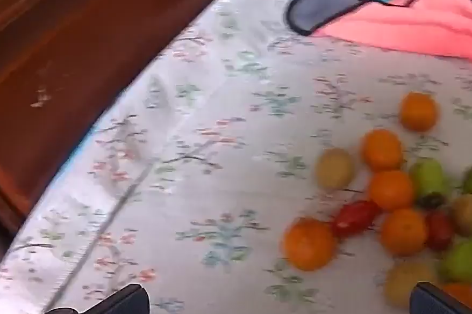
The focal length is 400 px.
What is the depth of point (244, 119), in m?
0.359
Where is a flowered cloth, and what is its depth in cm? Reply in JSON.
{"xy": [179, 196], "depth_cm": 31.1}
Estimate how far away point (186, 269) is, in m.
0.267
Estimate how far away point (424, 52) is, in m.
0.379
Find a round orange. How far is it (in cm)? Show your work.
Position in the image: (403, 232)
Edges: (380, 231), (427, 231)
Apparent size = 427 − 380 = 47 px
Actual size ≈ 3.0 cm
Distance from the camera = focal length × actual size / apparent size = 400 × 3.0 / 47 = 25.5 cm
